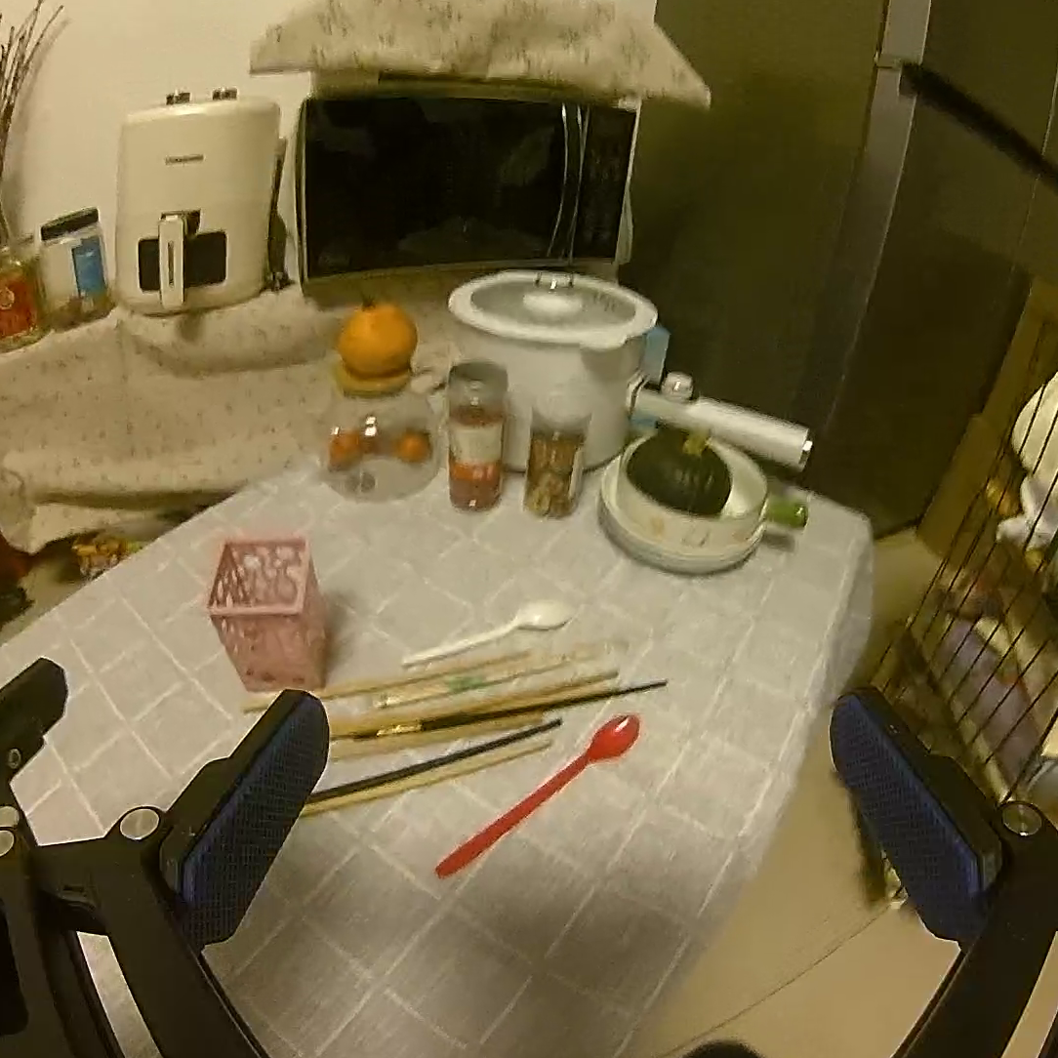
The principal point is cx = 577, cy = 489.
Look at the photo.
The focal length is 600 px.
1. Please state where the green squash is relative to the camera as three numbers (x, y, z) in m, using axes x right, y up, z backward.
[0.085, 0.050, -0.553]
